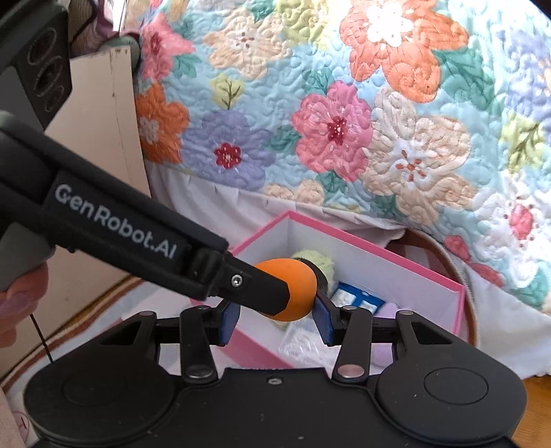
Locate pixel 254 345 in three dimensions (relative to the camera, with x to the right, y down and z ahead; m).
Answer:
(-0.019, 0.098, 0.221)

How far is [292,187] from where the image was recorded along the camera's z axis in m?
0.419

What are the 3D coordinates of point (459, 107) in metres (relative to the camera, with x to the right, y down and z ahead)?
(0.187, -0.132, 0.183)

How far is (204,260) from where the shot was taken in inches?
2.48

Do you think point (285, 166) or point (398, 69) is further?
point (285, 166)

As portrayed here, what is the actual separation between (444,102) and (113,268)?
0.534 metres

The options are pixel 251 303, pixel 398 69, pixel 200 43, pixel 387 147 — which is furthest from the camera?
pixel 200 43

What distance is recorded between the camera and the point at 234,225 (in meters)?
0.462

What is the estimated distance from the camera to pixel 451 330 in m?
0.229

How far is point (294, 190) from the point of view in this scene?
0.419 meters

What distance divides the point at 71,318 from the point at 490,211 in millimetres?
626

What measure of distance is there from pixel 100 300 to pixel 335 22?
59.1cm

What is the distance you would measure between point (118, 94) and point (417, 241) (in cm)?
49.7

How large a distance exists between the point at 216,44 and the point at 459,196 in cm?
43.1

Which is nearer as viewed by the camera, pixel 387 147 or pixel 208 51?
pixel 387 147

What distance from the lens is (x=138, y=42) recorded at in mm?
339

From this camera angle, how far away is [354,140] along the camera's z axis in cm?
32.1

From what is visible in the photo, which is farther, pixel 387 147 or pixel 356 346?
pixel 387 147

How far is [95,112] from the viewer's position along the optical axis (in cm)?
26.5

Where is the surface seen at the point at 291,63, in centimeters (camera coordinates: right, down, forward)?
(2.8, -28.4, 34.7)

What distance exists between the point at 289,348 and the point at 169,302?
215 mm

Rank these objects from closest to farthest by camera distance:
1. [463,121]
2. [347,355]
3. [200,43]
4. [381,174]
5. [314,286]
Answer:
[347,355] < [314,286] < [463,121] < [381,174] < [200,43]

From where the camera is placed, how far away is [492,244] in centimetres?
21.6
